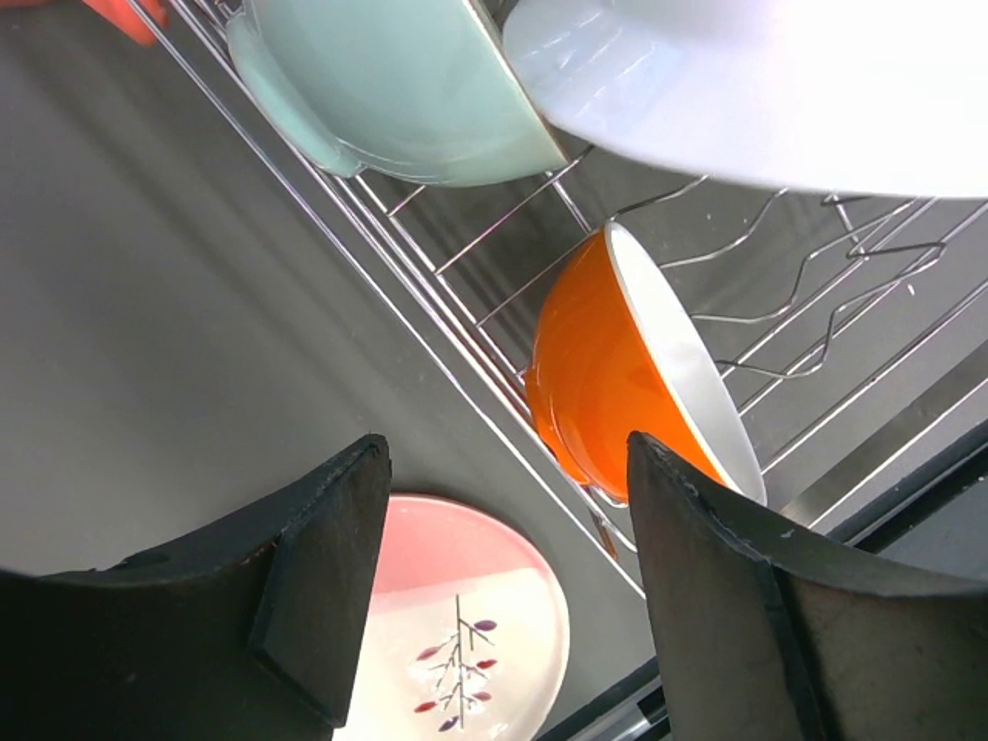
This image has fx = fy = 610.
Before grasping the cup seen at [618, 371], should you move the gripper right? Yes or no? Yes.
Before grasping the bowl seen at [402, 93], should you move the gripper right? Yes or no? No.
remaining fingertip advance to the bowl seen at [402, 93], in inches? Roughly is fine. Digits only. 2
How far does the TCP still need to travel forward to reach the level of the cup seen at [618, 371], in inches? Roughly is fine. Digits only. 1
